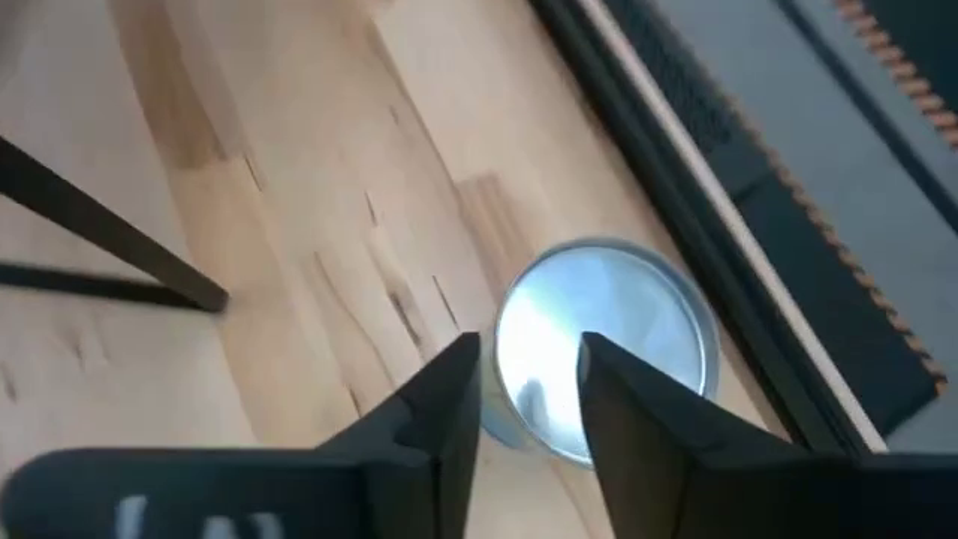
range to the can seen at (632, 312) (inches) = 6
